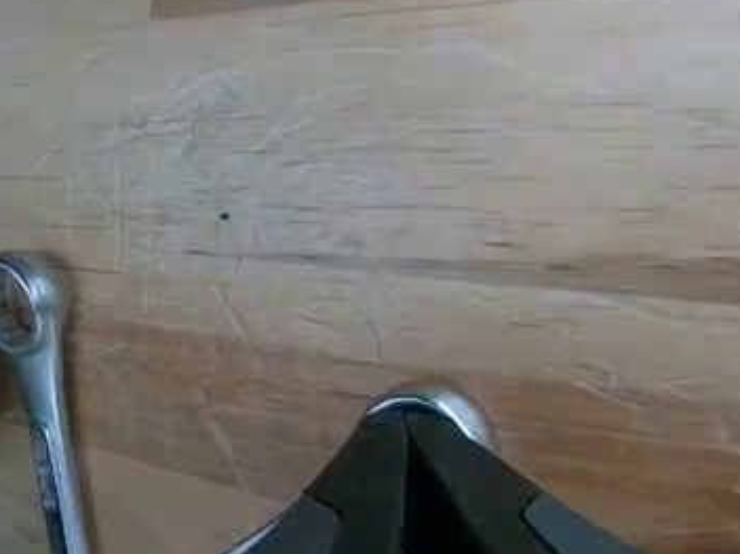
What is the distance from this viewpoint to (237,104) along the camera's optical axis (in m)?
0.104

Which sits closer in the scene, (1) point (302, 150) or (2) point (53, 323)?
(1) point (302, 150)

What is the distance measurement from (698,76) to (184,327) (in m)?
0.086

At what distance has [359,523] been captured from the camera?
0.217ft

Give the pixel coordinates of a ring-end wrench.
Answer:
(28, 338)

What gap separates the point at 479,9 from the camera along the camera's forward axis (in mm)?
90

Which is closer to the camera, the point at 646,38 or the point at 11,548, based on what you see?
the point at 646,38

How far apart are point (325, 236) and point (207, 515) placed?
0.058 metres

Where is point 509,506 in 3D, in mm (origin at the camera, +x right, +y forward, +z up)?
(14, 70, -24)

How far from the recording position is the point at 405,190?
0.301 feet

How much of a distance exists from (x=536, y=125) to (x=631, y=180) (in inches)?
0.53

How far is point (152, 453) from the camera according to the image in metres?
0.127

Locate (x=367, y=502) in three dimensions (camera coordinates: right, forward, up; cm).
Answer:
(0.0, 7.1, -2.4)

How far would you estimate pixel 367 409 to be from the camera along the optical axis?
0.097 meters

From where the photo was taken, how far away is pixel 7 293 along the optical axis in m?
0.139

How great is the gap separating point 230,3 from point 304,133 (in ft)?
0.079

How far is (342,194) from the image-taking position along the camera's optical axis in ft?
0.311
